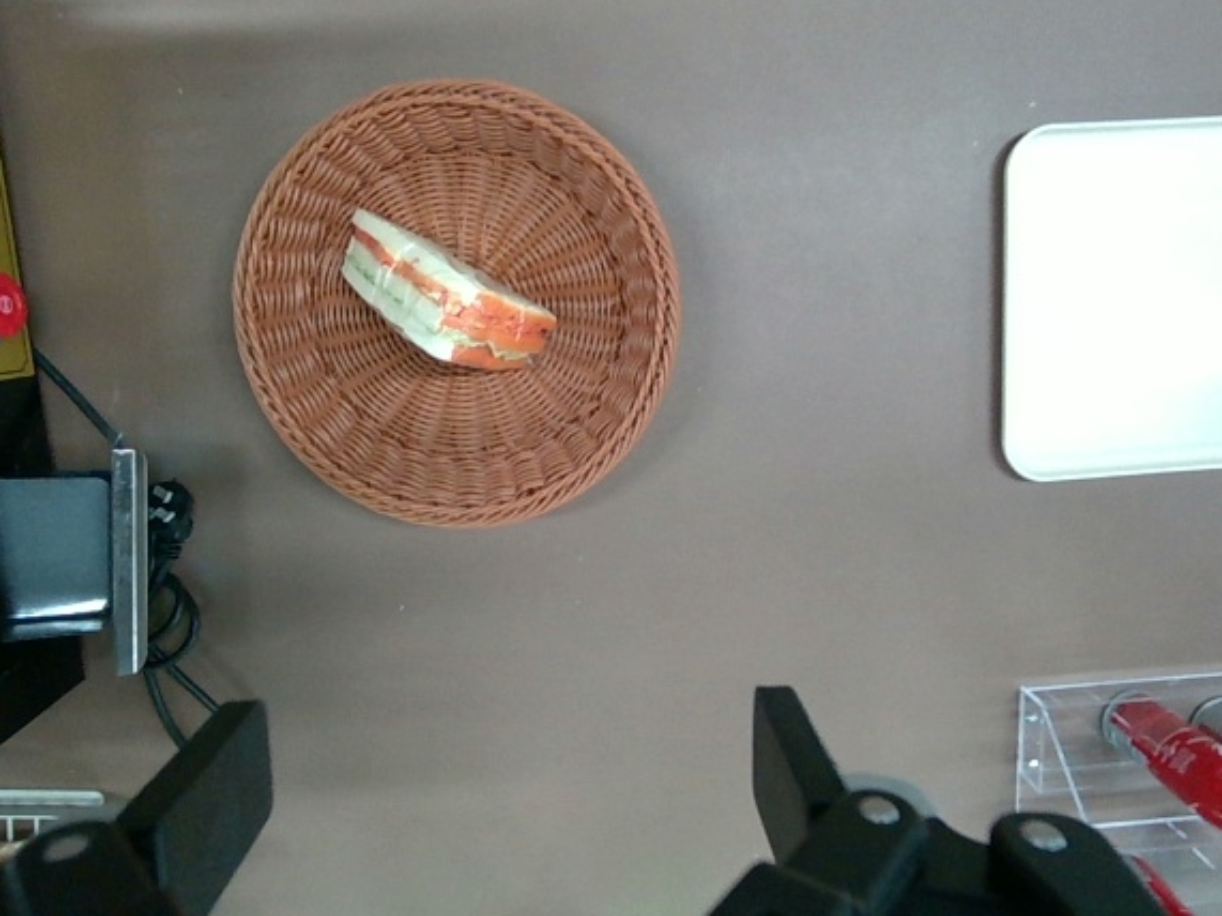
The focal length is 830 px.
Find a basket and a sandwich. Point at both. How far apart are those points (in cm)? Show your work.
Basket: pixel (459, 478), depth ≈ 59.1 cm
Sandwich: pixel (446, 294), depth ≈ 48.1 cm
Gap in the image plane ≈ 11.6 cm
Depth gap = 59.1 - 48.1 = 11.0 cm
Distance = sqrt(gap in the image plane^2 + depth gap^2) = sqrt(11.6^2 + 11.0^2) = 16.0 cm
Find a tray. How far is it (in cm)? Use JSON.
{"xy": [1165, 349], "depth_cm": 63.2}
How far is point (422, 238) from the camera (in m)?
0.546
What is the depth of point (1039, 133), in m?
0.603
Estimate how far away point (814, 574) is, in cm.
64.5
